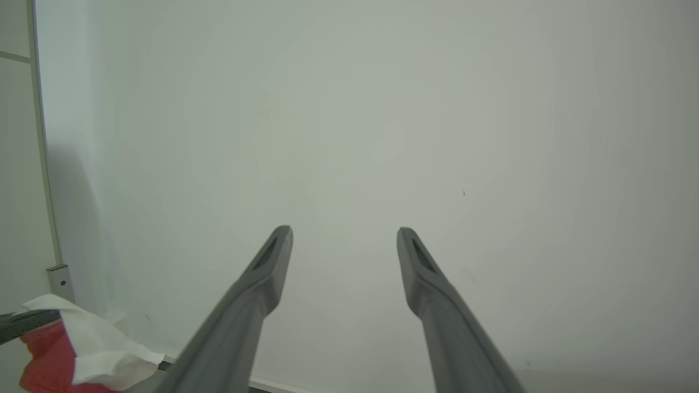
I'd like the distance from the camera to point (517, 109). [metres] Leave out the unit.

0.452

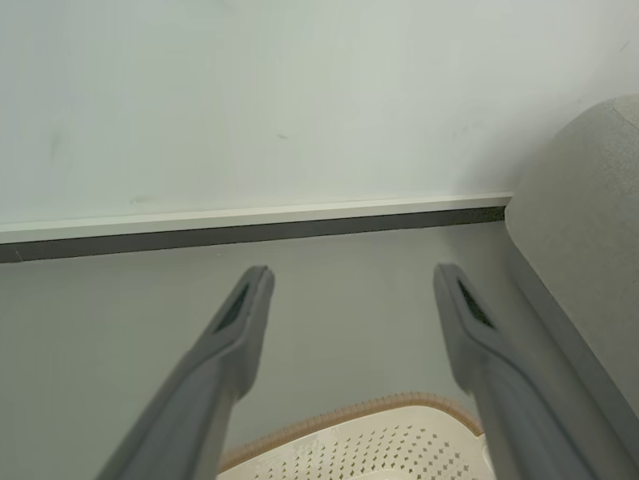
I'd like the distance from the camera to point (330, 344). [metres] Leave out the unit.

0.562

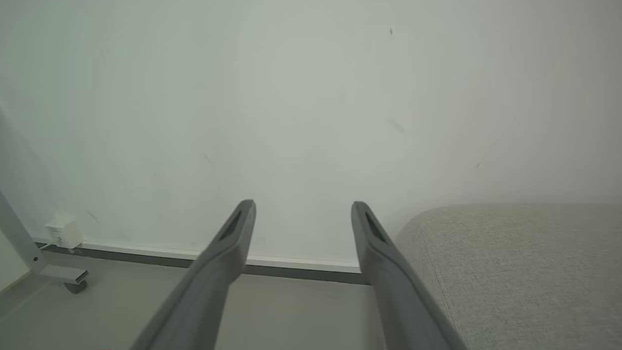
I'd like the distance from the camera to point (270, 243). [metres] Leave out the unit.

0.659

